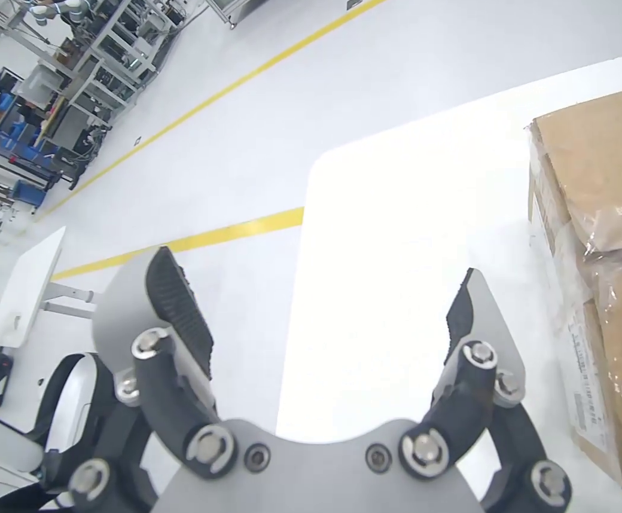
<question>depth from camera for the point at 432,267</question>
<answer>0.36 m or so.</answer>
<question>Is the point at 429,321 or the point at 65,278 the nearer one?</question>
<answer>The nearer one is the point at 429,321.</answer>
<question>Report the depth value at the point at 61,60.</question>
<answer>The camera is 3.96 m from the point at 61,60.</answer>
